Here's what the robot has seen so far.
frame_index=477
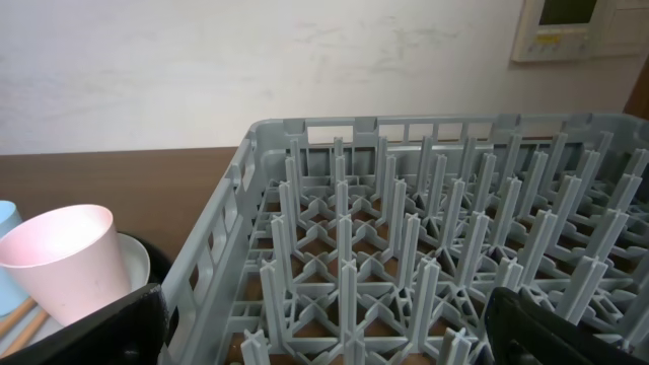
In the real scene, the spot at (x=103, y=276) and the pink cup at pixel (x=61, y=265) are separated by 1.4 inches, point to point.
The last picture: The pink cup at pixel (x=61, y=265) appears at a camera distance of 9.2 inches.
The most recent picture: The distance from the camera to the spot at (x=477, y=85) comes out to 23.1 inches.
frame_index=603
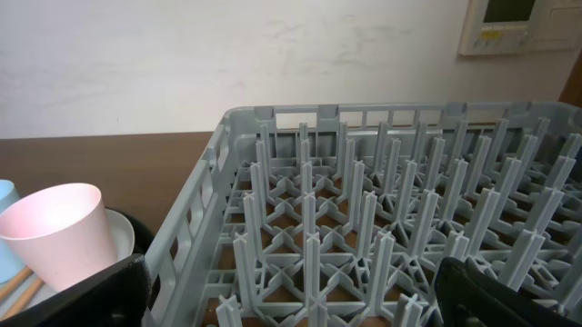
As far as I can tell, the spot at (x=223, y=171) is 14.5 inches from the camera.
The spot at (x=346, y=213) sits 14.3 inches from the camera.
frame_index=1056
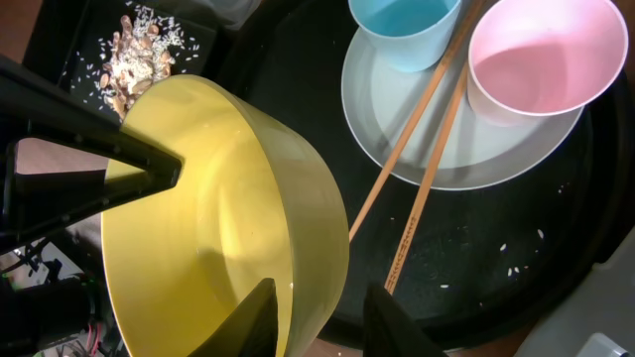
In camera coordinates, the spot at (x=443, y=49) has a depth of 9.9 inches.
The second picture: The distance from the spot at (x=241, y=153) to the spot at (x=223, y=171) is 3.6 inches.
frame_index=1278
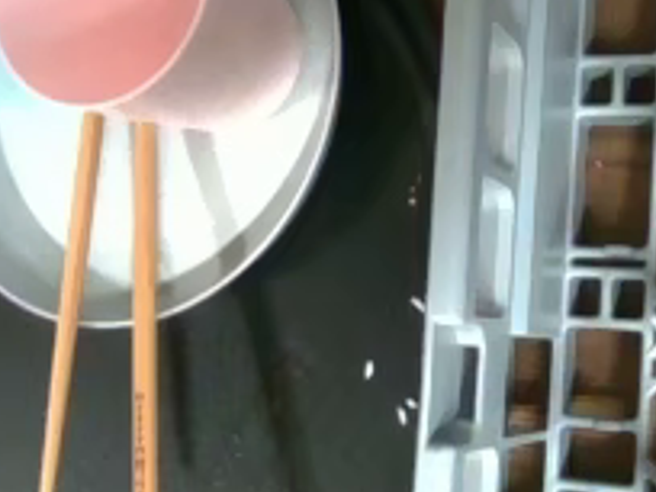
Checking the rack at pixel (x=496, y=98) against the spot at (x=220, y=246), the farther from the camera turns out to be the spot at (x=220, y=246).
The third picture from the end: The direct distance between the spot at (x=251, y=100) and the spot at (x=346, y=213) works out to 13.3 inches.
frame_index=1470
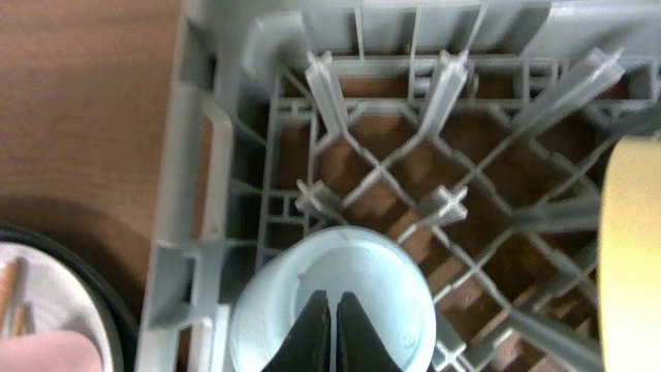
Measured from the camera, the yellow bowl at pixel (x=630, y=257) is 3.8 inches away.
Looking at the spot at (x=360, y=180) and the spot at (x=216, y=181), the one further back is the spot at (x=360, y=180).
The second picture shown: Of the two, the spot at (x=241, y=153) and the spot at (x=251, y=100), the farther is the spot at (x=251, y=100).
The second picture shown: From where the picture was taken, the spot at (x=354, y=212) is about 13.1 inches away.
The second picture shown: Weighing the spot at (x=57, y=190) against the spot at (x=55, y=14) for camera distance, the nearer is the spot at (x=57, y=190).
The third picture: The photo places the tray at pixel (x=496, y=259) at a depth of 10.3 inches.
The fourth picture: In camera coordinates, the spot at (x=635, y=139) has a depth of 12.9 inches.
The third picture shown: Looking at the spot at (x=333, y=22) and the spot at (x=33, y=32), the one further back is the spot at (x=33, y=32).
